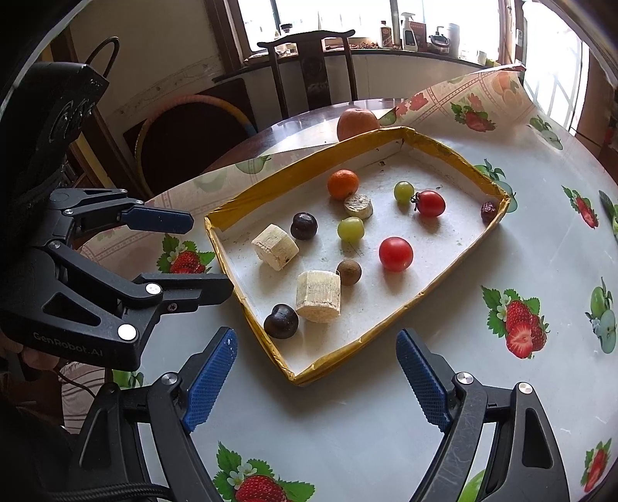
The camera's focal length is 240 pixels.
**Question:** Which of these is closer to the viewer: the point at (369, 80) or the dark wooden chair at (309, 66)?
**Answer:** the dark wooden chair at (309, 66)

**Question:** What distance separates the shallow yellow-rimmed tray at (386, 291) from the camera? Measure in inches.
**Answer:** about 7.7 inches

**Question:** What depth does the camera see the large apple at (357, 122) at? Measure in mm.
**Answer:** about 305 millimetres

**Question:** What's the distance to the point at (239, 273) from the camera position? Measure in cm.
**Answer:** about 22.9 centimetres

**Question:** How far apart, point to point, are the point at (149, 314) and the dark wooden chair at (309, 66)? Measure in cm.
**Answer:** about 121.6 centimetres

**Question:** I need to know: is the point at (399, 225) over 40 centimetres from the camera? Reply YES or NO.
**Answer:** NO

